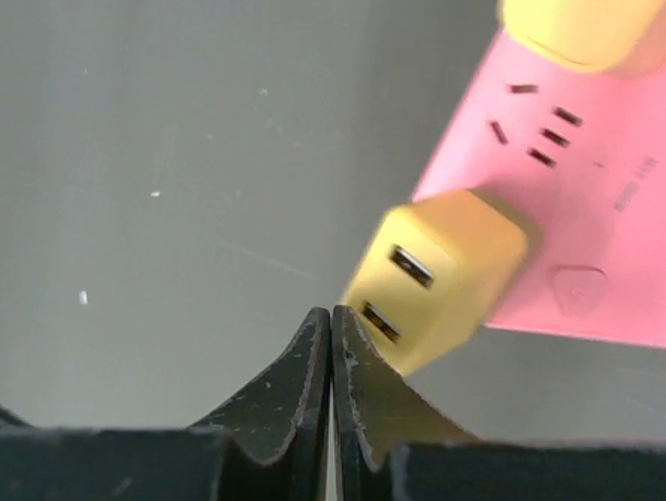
Q: Give the depth of the spot at pixel column 111, row 479 relative to the camera. (in inches) Return JSON.
A: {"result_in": 1.3}
Q: Tell me which of the spot at pixel column 475, row 14 and the spot at pixel column 530, row 63 sits nearer to the lens. Return JSON.
A: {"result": "spot at pixel column 530, row 63"}
Q: How far from the camera would you say the spot at pixel column 620, row 386 is in inches? Return JSON.
A: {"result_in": 7.9}
Q: Tell me the distance from the viewpoint to the spot at pixel column 586, row 266. (in inches) Return JSON.
A: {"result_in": 6.2}
